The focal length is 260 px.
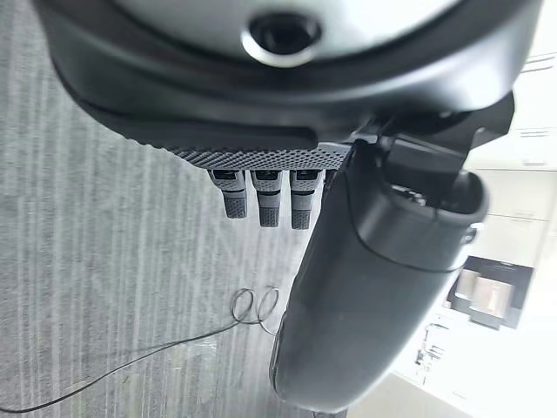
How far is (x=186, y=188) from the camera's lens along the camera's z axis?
649 mm

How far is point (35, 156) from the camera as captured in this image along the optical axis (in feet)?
1.470

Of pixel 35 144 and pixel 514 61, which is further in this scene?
pixel 35 144

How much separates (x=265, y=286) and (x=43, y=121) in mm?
705

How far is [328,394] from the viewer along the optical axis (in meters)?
0.079

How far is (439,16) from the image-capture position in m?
0.041

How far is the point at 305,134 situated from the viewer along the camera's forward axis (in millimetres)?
61

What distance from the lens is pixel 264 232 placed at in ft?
2.833

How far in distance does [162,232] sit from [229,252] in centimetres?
20.5

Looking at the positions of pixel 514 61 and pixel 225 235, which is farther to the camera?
pixel 225 235

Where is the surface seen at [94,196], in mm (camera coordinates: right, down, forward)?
(-384, -45, 518)

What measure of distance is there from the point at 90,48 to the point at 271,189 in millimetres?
106

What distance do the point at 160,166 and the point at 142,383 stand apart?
1.747 ft

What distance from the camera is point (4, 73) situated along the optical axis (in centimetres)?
40.5

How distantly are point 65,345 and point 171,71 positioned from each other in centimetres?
69.5

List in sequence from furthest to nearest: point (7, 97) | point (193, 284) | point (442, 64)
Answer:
1. point (193, 284)
2. point (7, 97)
3. point (442, 64)

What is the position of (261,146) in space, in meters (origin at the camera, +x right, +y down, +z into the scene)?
(-0.007, -0.018, 0.065)

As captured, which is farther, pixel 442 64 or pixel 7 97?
pixel 7 97

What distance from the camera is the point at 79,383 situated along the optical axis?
0.549 m

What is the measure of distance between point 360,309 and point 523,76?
1.348 metres

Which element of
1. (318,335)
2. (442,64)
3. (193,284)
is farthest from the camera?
(193,284)

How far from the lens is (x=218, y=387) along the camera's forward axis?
2.745 feet

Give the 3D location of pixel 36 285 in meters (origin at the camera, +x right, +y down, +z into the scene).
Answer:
(-0.461, 0.120, 0.476)
